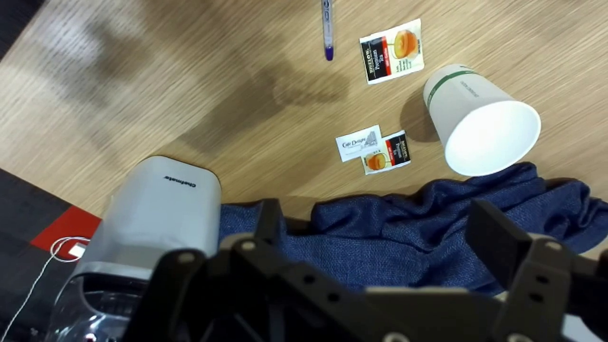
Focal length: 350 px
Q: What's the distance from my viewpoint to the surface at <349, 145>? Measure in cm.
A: 44.9 cm
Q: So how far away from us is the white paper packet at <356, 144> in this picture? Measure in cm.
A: 44.8 cm
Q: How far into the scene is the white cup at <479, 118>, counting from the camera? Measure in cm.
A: 31.6 cm
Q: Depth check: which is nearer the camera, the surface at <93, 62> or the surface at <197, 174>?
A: the surface at <93, 62>
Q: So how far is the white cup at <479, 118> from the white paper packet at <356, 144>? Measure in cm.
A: 16.2 cm
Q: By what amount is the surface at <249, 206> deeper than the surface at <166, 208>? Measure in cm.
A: 13.3 cm
